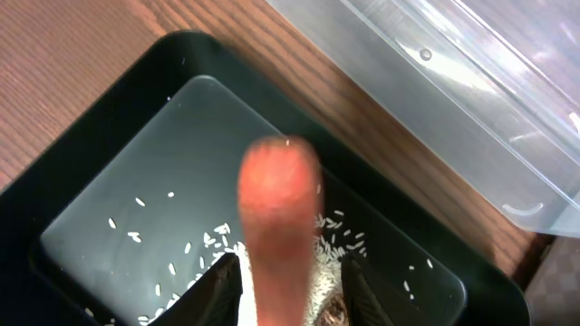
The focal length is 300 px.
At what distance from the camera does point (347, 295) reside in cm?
9.0

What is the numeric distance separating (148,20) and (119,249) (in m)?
0.16

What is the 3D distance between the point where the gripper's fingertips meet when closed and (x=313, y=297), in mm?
109

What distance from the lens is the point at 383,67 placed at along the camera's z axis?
22.4cm

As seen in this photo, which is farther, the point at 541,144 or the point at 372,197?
the point at 541,144

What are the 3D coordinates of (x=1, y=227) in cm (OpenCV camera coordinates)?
(-15.9, 3.5, 15.9)

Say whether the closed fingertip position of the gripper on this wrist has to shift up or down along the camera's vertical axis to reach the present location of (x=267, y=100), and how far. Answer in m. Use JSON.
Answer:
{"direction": "up", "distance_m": 0.074}

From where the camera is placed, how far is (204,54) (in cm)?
19.0

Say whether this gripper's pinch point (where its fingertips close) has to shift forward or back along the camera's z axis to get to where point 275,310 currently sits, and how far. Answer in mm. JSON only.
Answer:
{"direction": "forward", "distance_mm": 79}

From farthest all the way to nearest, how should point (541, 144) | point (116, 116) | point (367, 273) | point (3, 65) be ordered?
point (541, 144), point (3, 65), point (116, 116), point (367, 273)

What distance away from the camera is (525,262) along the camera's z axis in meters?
0.21

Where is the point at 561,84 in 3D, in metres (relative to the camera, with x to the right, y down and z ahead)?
(0.217, -0.064, 0.235)

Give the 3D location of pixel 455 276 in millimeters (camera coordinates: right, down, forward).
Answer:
(113, 78, 203)

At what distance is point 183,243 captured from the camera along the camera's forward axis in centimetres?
19.0

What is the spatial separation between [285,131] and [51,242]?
0.17 m

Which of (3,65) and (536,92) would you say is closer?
(3,65)

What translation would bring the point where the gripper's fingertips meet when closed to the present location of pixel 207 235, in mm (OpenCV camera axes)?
(-55, 13, 97)

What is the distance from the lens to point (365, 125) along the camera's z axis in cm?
21.6

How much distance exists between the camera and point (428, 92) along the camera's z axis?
22.1cm

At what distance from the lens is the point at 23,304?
0.533ft

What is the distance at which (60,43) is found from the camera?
205 mm

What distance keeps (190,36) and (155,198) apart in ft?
0.34

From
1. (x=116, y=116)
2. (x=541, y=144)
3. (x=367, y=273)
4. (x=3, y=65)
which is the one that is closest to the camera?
(x=367, y=273)

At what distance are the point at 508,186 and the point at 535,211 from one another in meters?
0.03

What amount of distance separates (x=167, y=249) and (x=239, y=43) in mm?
153

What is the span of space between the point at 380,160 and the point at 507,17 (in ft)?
0.55
